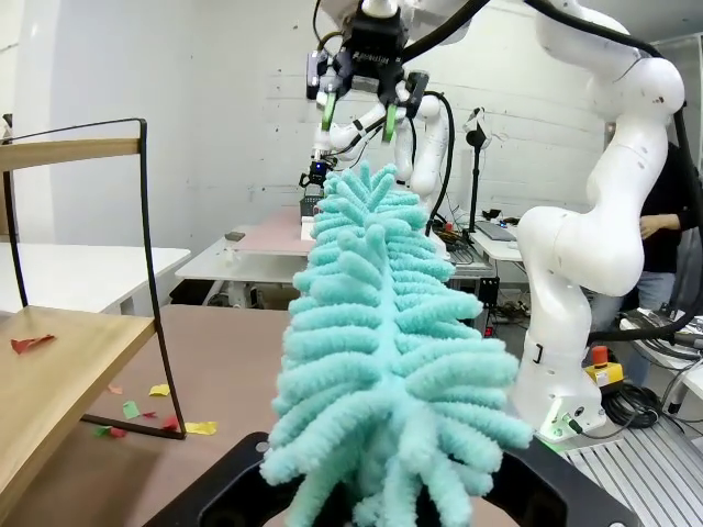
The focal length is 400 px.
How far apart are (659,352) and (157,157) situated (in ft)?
9.27

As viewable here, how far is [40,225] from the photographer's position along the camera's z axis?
1401 mm

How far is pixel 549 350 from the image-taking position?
0.59 m

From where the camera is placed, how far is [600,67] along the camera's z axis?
49.1cm

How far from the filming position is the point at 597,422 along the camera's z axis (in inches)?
24.59

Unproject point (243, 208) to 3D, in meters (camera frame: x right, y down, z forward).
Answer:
(-0.906, -0.515, 3.207)

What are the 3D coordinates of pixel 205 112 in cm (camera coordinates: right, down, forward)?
(-119.3, -128.5, 293.1)

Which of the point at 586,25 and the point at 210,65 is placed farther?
the point at 210,65

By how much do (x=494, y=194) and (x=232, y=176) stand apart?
2214 mm

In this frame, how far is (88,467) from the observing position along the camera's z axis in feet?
1.12

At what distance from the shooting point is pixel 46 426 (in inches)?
7.71

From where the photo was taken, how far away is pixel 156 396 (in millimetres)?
493

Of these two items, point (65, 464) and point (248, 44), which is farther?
point (248, 44)

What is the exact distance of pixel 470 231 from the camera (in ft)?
6.63

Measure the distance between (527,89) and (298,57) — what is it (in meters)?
1.96

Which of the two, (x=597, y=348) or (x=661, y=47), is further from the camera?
(x=661, y=47)

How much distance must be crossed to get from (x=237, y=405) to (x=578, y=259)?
0.54m

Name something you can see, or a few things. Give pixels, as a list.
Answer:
- fluff (379, 363)
